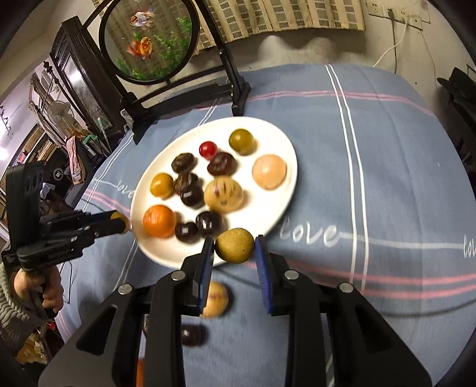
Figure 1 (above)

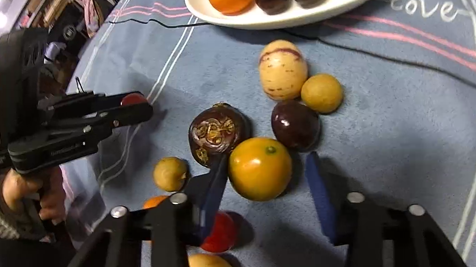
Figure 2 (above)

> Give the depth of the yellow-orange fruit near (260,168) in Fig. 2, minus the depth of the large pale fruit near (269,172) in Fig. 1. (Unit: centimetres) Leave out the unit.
-10.3
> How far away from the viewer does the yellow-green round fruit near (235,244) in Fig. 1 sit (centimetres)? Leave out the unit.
11.7
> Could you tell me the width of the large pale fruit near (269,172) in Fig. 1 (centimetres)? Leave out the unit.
4.3
